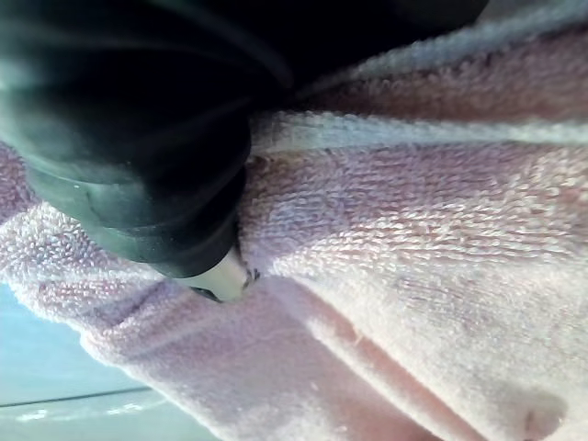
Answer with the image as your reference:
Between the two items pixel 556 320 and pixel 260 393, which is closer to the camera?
pixel 556 320

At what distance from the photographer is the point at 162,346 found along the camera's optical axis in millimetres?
114

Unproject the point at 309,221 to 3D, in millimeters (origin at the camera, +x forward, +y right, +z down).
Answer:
(67, 6, -2)

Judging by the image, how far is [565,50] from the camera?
0.069 m

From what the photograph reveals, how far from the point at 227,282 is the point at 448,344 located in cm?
8.0

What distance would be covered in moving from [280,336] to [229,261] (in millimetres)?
64

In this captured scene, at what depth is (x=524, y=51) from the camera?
0.225ft

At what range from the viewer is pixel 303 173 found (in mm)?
65

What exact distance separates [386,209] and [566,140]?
0.179 feet

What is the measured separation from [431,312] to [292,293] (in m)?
0.047

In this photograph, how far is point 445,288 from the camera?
81mm

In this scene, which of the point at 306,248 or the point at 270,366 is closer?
the point at 306,248

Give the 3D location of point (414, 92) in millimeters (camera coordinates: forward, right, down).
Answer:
(69, 32, -35)

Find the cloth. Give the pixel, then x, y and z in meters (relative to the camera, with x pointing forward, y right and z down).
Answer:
(385,211), at (0.065, 0.023, -0.005)

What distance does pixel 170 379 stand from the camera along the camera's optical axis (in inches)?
4.89

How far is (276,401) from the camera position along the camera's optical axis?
144 mm

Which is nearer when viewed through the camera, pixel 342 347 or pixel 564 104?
pixel 564 104

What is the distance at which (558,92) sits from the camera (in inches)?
2.85
